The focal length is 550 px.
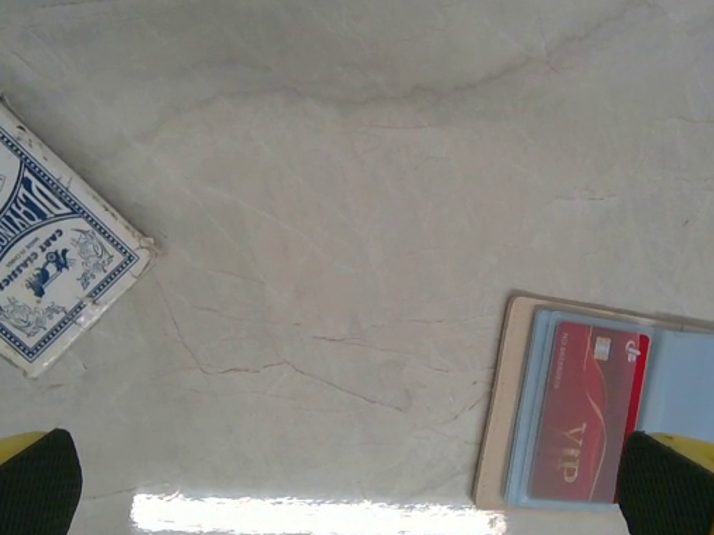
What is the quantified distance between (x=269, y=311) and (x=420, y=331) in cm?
7.1

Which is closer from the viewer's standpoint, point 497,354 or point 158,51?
point 158,51

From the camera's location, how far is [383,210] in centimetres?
25.1

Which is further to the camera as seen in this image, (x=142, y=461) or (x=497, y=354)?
(x=497, y=354)

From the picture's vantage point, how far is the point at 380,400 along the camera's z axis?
0.841 ft

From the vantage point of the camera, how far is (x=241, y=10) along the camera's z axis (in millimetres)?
230

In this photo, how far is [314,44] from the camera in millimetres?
239

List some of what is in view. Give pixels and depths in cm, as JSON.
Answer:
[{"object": "red card", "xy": [587, 407], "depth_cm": 27.4}]

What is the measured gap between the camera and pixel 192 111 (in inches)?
8.96

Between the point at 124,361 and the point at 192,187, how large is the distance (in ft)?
0.25

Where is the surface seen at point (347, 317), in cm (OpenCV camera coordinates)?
(-0.4, 2.2, 25.0)

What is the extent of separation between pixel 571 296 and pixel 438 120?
11.0cm

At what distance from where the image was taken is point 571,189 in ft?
0.90

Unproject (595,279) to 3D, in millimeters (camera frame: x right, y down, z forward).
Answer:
(120, 6, 282)

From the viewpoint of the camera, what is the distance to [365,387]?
0.25 meters

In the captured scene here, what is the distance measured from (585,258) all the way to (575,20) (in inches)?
4.63

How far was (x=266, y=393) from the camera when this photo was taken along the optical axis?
0.24 m

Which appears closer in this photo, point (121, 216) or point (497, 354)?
point (121, 216)
